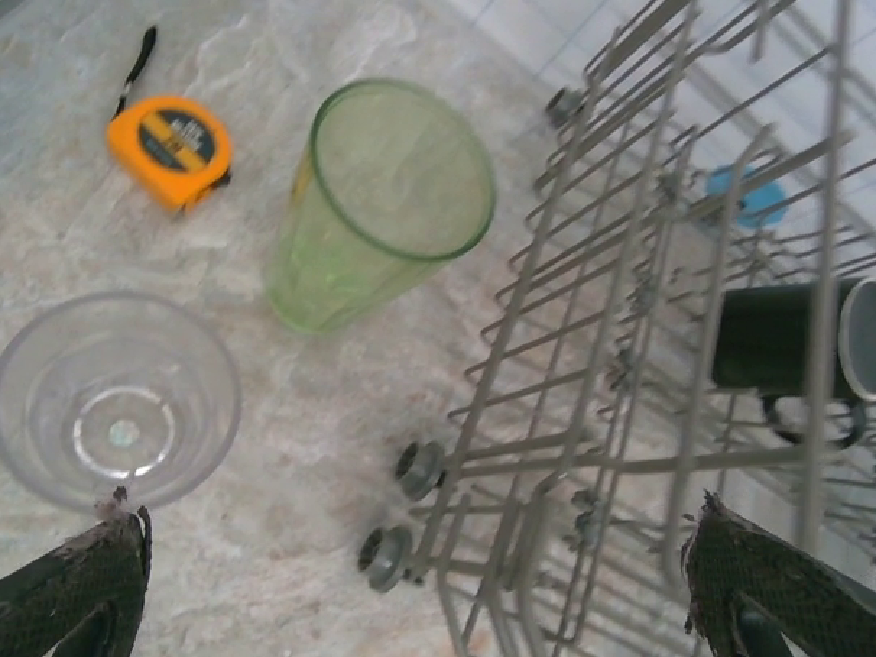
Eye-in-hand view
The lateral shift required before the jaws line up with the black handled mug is 9.3in to the right.
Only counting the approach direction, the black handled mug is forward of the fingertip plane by 10.7in.
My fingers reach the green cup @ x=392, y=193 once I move 0.5in to the left, 0.5in up and 8.2in forward.
